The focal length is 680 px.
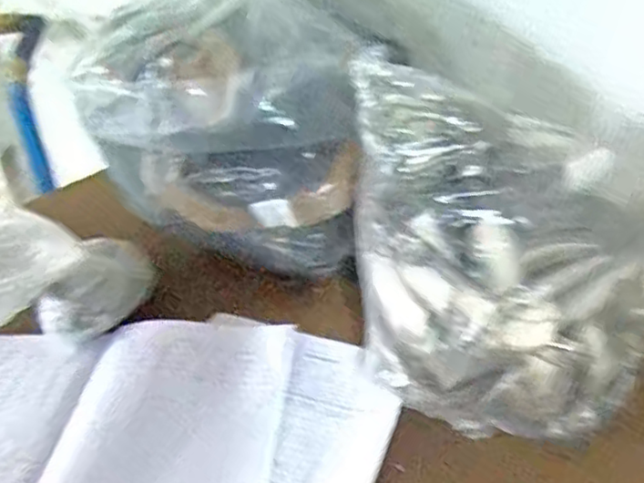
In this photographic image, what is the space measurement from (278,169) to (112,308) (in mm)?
198

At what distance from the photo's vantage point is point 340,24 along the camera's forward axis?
674 mm

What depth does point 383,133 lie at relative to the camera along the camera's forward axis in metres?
0.497

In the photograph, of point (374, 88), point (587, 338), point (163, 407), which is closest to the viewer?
point (587, 338)

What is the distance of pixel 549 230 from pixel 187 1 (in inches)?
15.45

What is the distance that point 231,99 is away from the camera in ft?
1.994

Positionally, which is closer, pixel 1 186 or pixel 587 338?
pixel 587 338

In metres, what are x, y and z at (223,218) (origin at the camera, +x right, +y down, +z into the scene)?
(-0.096, -0.023, 0.665)

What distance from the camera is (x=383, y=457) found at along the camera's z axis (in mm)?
500

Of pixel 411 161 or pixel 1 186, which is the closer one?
pixel 411 161

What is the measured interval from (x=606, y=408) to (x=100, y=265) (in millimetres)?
446

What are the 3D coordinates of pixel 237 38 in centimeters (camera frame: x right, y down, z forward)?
(-7.8, -18.7, 62.9)

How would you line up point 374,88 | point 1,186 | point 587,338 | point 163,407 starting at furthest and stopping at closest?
point 1,186, point 163,407, point 374,88, point 587,338

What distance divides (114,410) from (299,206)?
0.763 feet

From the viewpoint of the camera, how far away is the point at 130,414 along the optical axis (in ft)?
1.806

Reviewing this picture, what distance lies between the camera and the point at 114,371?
59.1 centimetres

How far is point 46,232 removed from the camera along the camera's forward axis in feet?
2.056

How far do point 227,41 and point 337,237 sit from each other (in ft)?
0.675

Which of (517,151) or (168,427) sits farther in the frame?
(168,427)

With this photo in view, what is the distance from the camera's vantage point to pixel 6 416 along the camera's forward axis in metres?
0.565

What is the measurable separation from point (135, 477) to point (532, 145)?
378 millimetres

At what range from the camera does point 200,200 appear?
0.662 m

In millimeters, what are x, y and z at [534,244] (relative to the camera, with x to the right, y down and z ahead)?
(148, 2, 469)
